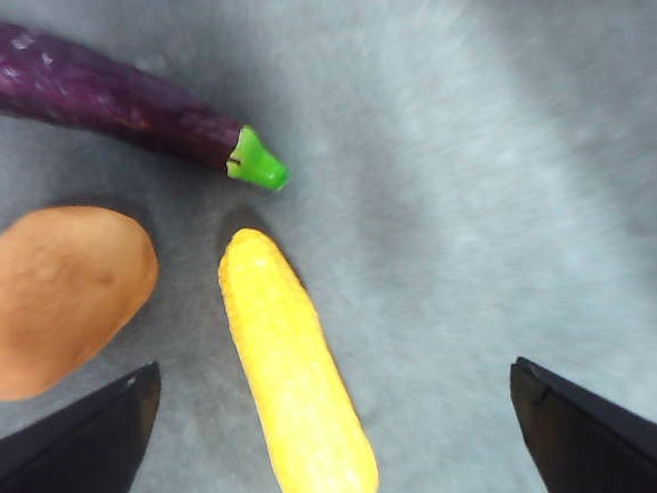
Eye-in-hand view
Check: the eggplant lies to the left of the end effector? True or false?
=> true
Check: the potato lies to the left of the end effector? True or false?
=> true
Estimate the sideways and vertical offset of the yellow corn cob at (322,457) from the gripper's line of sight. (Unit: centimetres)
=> 0.6 centimetres to the left, then 7.3 centimetres down
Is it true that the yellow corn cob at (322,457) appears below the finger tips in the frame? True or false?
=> true
